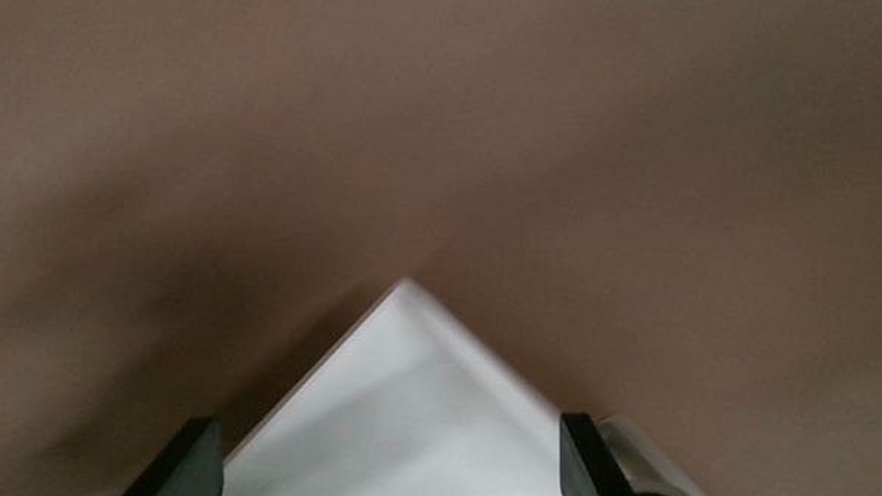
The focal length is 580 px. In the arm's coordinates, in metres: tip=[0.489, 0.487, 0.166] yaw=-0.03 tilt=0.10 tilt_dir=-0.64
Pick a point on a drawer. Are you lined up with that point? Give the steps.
Drawer: at (408, 450)
Spot straight below the gripper: (380, 267)
Gap right in the picture ≈ 0.012 m
Gap up in the picture ≈ -0.097 m
Picture right, in the arm's axes = (cos(yaw), sin(yaw)) = (cos(-0.03), sin(-0.03)) = (1.000, -0.030)
Picture up, in the arm's axes = (-sin(yaw), cos(yaw)) = (0.030, 1.000)
Move = gap right × picture right + gap up × picture up = 0.012 × (1.000, -0.030) + (-0.097) × (0.030, 1.000) = (0.009, -0.097) m
New position = tip + move = (0.489, 0.487) + (0.009, -0.097) = (0.498, 0.390) m
Length of the move = √(0.009² + (-0.097)²) = 0.097 m
Lined up (within 0.02 m)? 0.097 ≥ 0.02, so no
